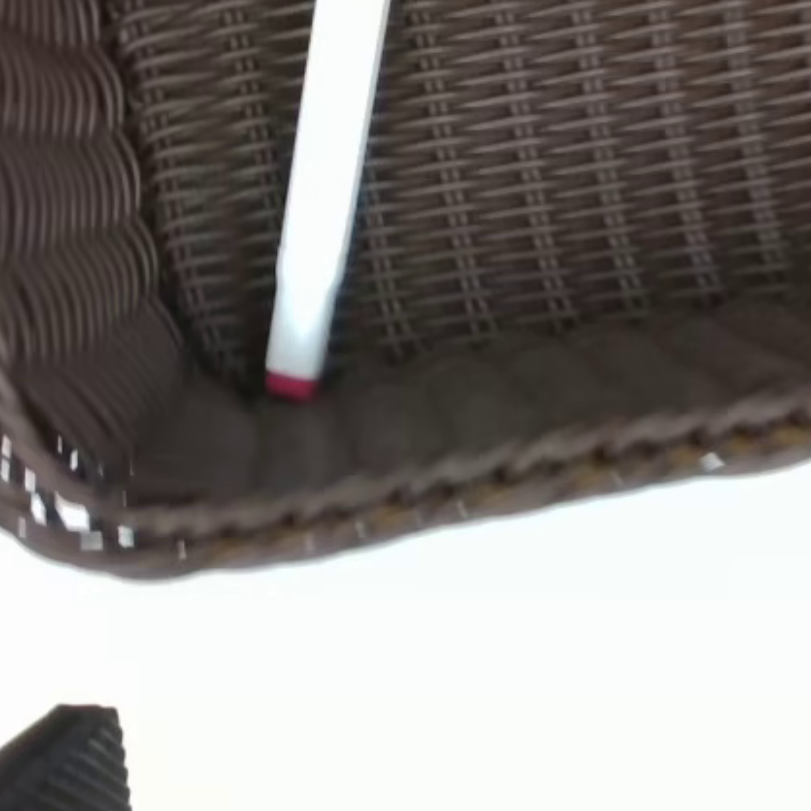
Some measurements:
Relative to where the hand is now, is the dark brown basket at 687,229 left or right?
(a) left
(b) right
b
How far does the arm still need to advance before the fingertips are even with the dark brown basket at 687,229?
(a) 65.2 inches
(b) 8.1 inches
(c) 32.5 inches
(d) 16.2 inches
b
Along the gripper's own up/down axis, how far is the dark brown basket at 687,229 from the gripper's pointing line (inches)?
0.3 inches up.
